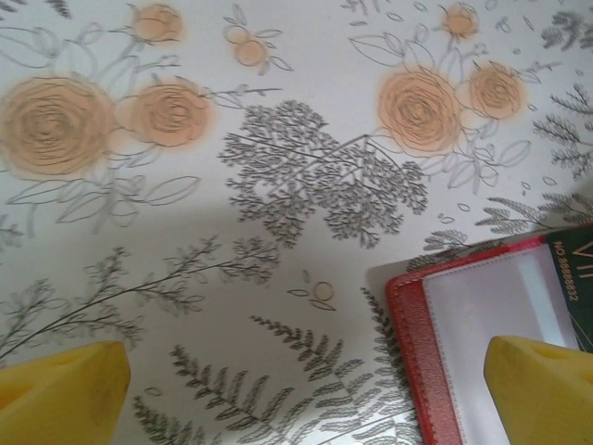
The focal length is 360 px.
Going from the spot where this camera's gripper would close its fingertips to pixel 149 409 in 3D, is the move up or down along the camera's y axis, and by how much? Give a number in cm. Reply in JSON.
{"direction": "down", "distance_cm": 2.8}

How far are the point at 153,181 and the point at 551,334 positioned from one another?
6.84 inches

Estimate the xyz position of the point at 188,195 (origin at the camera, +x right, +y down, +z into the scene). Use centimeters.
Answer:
(-4.2, -1.0, 13.5)

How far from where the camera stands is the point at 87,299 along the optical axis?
123mm

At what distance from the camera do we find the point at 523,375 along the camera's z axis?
0.084 meters

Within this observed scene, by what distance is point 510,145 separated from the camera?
6.52 inches

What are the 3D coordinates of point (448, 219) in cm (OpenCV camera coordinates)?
(6.3, -0.2, 15.3)

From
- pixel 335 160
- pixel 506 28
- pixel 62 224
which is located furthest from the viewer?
pixel 506 28

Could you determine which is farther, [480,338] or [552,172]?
[552,172]

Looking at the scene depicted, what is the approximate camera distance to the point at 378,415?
13.3 cm

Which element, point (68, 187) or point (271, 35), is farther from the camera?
point (271, 35)

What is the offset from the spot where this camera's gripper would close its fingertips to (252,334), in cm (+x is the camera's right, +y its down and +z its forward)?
(-1.9, 0.6, 3.7)

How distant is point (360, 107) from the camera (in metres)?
0.155

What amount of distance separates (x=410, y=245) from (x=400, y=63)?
8.3cm

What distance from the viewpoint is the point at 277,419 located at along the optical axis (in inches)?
4.99

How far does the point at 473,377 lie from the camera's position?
0.142m

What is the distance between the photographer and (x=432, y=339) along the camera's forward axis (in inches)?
5.49

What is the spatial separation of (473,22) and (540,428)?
17.6 cm

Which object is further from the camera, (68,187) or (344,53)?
(344,53)

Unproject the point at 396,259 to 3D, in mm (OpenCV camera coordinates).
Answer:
(39, 14, 145)

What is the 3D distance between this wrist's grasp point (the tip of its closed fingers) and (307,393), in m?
0.045

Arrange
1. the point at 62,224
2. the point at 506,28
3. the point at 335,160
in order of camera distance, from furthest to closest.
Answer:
1. the point at 506,28
2. the point at 335,160
3. the point at 62,224

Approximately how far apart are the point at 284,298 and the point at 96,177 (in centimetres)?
8.2

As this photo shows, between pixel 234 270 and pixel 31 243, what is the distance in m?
0.070

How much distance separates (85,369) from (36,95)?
0.106 m

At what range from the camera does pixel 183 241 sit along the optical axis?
0.433ft

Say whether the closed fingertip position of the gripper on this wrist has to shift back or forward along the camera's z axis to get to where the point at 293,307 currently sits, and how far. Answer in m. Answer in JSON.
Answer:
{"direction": "forward", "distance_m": 0.041}
